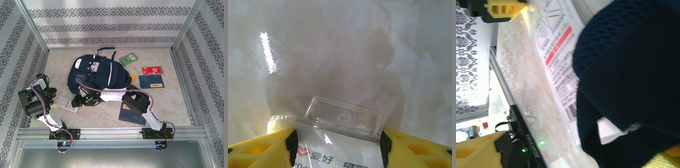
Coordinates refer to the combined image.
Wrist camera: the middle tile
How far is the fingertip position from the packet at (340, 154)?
Around 14 millimeters to the packet at (340, 154).

